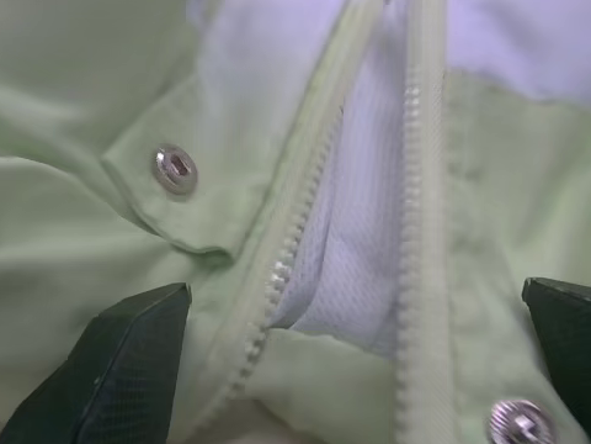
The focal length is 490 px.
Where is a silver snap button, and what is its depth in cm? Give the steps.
Pixel: (521, 433)
Edges: (488, 434), (554, 434)
Size in pixels = 554 − 488 = 66 px
Real size ≈ 1.1 cm
Distance from the camera = focal length × real size ÷ size in pixels = 490 × 1.1 ÷ 66 = 8.2 cm
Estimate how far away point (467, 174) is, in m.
0.107
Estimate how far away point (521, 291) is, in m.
0.103
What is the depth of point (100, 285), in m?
0.093
